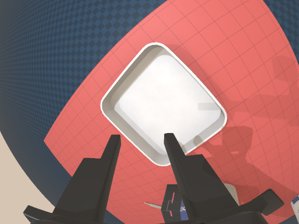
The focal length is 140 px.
**Question:** Depth of the point at x=174, y=35 from the viewer?
[A] 718 millimetres
[B] 379 millimetres
[C] 199 millimetres
[D] 105 millimetres
**Answer:** [C] 199 millimetres

**Question:** What is the distance between the tray at x=161, y=104 and the phone at x=271, y=202, measured point to point?
[A] 113 millimetres
[B] 221 millimetres
[C] 434 millimetres
**Answer:** [C] 434 millimetres

**Question:** does the phone at x=271, y=202 sit closer to the lens than the point at x=263, y=21 does
[A] No
[B] Yes
**Answer:** [A] No

**Question:** What's the depth to the point at x=27, y=133?
[A] 1675 millimetres
[B] 824 millimetres
**Answer:** [A] 1675 millimetres

**Question:** Could you work out the distance between the box at x=173, y=205 and the point at x=263, y=21?
[A] 571 millimetres
[B] 256 millimetres
[C] 382 millimetres
**Answer:** [C] 382 millimetres

**Question:** Judging by depth only, is the box at x=173, y=205 nearer to the viewer than the point at x=204, y=20?
[A] No
[B] Yes
**Answer:** [A] No

**Question:** Judging by depth only, is the point at x=26, y=136 nearer to the viewer than the tray at x=161, y=104?
[A] No
[B] Yes
**Answer:** [A] No

